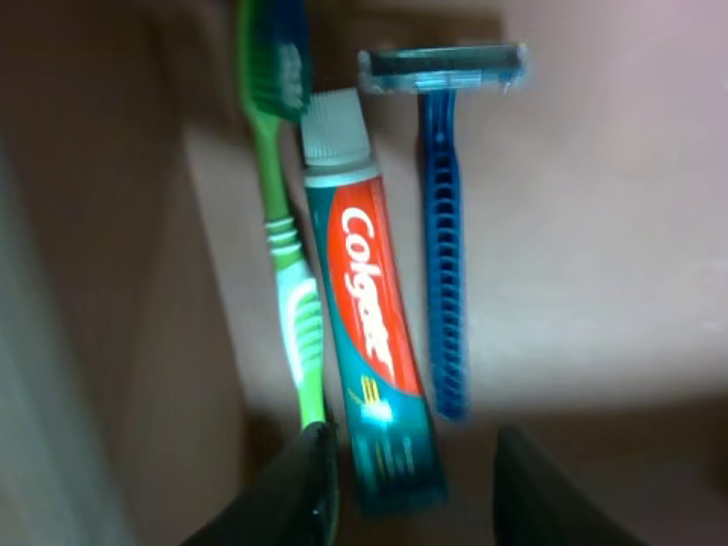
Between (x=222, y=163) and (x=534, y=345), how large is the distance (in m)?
0.119

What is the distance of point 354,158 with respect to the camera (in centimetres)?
13.5

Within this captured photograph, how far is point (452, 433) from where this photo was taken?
180mm

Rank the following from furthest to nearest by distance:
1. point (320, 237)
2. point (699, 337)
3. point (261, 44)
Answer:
point (699, 337)
point (320, 237)
point (261, 44)

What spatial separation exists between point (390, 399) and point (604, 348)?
0.080m

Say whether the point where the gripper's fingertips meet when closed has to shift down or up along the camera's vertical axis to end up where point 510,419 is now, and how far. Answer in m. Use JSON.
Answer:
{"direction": "down", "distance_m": 0.021}

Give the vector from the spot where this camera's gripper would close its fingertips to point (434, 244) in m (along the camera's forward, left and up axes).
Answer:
(0.055, -0.015, 0.043)

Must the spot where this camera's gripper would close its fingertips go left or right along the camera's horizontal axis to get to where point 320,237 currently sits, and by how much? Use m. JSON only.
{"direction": "left", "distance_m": 0.019}

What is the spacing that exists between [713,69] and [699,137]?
0.020 meters

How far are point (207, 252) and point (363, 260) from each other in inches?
1.85

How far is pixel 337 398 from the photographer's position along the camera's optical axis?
0.170m

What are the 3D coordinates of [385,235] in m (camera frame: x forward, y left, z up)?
(0.144, -0.007, 0.011)

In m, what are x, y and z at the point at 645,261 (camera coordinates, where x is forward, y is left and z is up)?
(0.160, -0.096, 0.004)

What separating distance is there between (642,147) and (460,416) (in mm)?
110

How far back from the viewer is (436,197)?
5.75 inches

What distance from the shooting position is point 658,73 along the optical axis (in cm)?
14.2

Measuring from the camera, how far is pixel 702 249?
0.522 ft

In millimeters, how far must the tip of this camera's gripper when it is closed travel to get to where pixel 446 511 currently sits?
112

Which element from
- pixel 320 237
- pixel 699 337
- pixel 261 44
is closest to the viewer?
pixel 261 44

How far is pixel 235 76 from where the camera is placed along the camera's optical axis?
0.139 meters

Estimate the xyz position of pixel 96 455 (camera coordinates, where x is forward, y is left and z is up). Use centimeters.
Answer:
(7.9, 4.1, -2.8)

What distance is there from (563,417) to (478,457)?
3.5 cm

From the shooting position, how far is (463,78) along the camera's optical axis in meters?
0.125

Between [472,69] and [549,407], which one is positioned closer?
[472,69]

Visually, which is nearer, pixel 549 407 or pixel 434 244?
pixel 434 244

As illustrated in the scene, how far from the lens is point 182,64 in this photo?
5.43 inches

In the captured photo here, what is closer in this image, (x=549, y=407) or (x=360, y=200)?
(x=360, y=200)
